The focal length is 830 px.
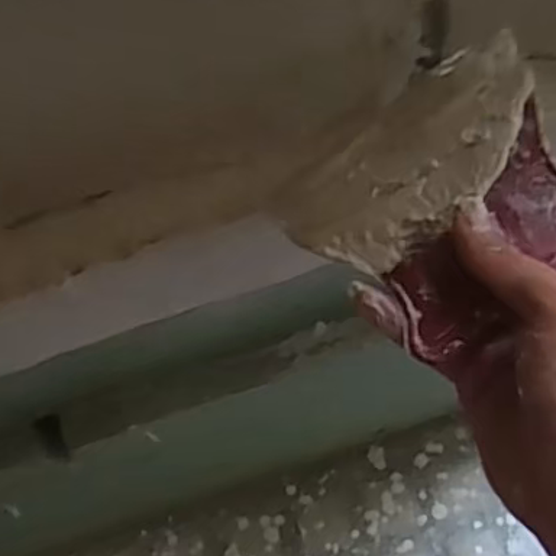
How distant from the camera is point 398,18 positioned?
0.357 m

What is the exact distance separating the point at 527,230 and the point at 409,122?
68 mm

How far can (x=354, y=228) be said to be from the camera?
337 mm

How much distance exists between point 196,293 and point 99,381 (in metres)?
0.253

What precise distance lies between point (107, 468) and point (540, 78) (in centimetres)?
95.1

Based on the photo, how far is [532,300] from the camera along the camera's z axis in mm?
276

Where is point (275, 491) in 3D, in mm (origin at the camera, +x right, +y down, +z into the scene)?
(-1, 309, 1185)

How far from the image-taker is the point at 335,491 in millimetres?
1172

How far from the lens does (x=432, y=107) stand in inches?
13.38

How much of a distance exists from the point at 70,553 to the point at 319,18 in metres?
1.031

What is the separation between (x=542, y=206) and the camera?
0.316 metres

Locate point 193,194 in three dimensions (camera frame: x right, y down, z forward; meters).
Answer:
(-0.039, -0.039, 0.405)

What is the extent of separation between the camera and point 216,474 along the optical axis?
3.926ft

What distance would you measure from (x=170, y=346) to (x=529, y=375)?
46.8 cm

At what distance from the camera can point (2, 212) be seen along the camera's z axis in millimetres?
416

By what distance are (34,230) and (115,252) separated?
0.042m

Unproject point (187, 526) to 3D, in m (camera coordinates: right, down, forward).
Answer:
(-0.126, 0.355, 1.185)

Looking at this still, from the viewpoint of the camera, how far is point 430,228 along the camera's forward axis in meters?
0.325
